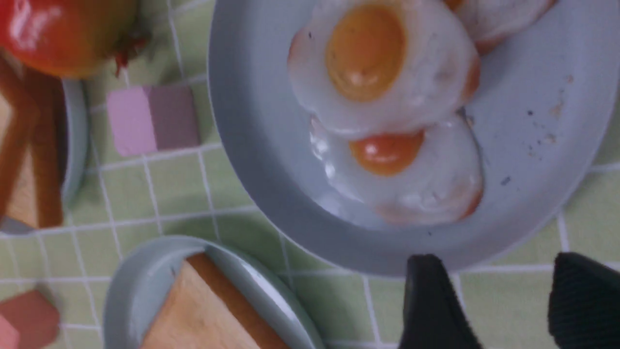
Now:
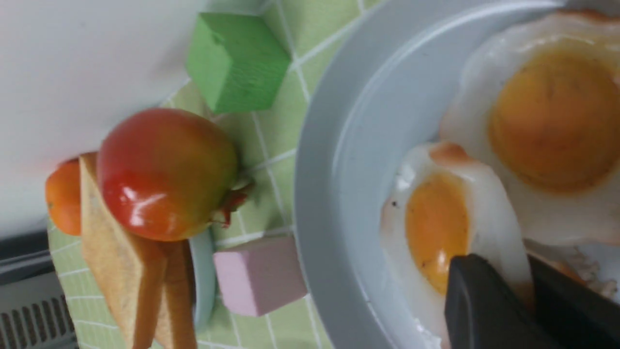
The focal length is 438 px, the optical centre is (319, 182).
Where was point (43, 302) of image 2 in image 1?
out of view
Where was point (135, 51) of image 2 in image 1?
out of view
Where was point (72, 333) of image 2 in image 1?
out of view
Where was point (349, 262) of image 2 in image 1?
[252, 99]
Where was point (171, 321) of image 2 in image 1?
[36, 186]
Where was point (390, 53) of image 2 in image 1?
out of view
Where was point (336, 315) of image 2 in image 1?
[237, 144]
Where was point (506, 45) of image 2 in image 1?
out of view
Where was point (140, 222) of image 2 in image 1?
[29, 42]
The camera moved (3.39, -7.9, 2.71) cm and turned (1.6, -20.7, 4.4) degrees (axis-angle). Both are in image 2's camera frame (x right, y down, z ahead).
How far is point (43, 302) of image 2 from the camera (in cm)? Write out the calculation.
Same point in image 1: out of view, so can't triangulate
Depth ≈ 89.8 cm
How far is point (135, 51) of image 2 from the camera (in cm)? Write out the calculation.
Same point in image 1: out of view, so can't triangulate
Depth ≈ 25.4 cm
